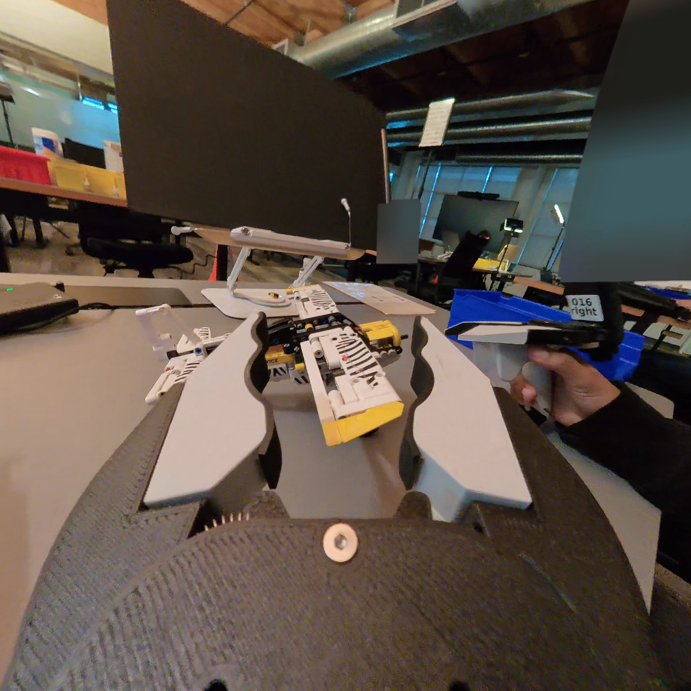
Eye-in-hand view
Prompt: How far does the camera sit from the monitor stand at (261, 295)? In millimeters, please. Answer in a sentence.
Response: The camera is 596mm from the monitor stand at (261, 295).

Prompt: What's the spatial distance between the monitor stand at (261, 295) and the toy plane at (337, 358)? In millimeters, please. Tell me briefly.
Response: ~434mm

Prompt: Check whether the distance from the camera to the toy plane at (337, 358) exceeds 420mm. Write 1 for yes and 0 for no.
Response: 0

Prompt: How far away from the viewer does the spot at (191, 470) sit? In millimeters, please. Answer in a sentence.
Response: The camera is 66mm from the spot at (191, 470).

